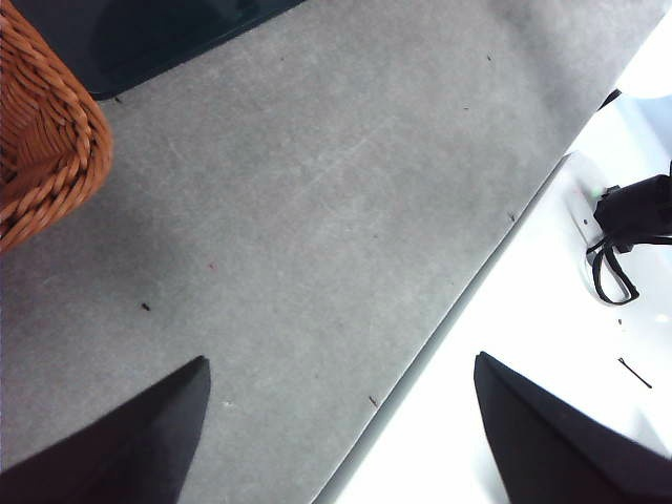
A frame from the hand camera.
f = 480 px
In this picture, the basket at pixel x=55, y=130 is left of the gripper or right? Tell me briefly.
Should be left.

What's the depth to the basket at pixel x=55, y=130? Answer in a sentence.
The basket at pixel x=55, y=130 sits about 0.216m away.

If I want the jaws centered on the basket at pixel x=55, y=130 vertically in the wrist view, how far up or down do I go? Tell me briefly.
About 0.047m up.

